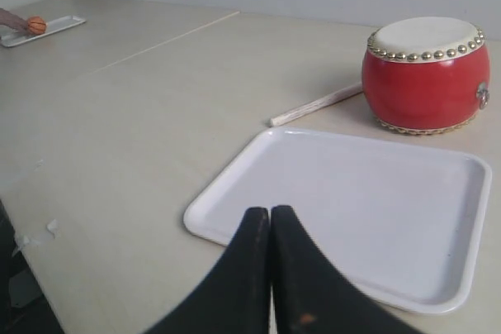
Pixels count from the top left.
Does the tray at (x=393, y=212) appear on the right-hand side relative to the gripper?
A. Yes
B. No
A
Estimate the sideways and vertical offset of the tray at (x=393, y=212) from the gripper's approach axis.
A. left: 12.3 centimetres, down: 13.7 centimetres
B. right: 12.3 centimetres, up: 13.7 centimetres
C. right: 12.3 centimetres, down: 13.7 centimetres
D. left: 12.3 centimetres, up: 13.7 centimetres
C
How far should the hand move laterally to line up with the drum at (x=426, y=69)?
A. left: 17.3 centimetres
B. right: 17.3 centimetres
B
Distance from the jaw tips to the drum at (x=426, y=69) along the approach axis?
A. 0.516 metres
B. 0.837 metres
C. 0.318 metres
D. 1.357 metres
C
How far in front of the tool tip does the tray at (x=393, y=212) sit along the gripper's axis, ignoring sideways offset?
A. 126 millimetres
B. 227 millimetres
B
